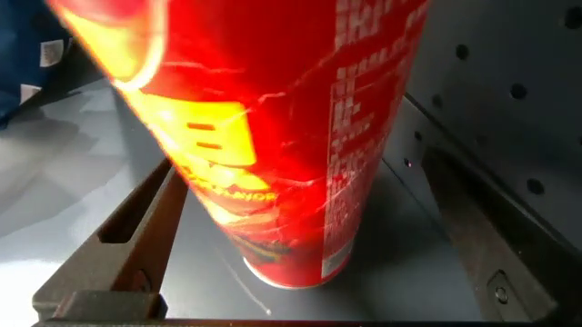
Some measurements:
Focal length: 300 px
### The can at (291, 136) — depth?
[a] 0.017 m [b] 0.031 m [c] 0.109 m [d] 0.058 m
d

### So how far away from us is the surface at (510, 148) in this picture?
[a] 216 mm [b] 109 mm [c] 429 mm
b

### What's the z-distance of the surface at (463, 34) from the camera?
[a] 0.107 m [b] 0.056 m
a

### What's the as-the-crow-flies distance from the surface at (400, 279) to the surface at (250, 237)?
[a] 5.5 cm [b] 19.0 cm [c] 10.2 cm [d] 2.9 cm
c

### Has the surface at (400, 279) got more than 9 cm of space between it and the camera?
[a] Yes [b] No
a

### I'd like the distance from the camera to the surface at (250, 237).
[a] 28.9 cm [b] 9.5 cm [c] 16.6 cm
b

